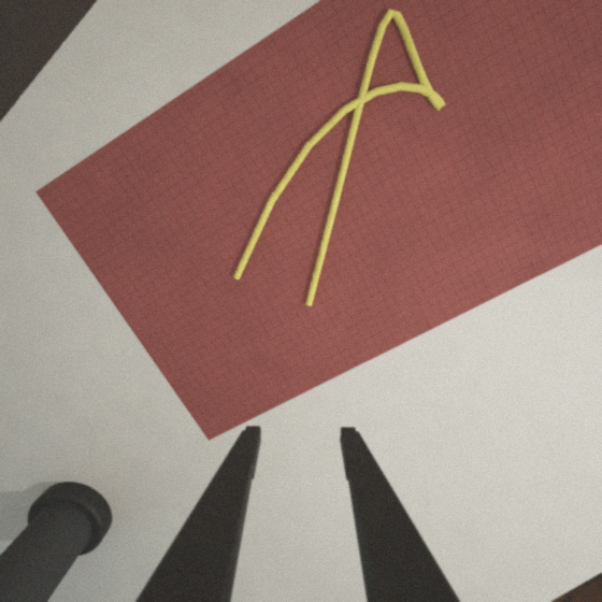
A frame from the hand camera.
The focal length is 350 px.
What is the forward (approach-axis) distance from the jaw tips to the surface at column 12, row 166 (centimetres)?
23.6 cm
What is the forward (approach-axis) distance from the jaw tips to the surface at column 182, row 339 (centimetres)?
23.0 cm
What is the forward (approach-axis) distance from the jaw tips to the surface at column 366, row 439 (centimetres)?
22.5 cm
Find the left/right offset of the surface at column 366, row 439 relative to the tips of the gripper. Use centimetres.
7.1 cm right
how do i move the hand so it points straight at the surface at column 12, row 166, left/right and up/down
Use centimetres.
27.5 cm left, 12.4 cm up
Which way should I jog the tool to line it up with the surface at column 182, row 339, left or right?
left
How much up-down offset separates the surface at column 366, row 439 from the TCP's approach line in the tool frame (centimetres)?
16.3 cm down
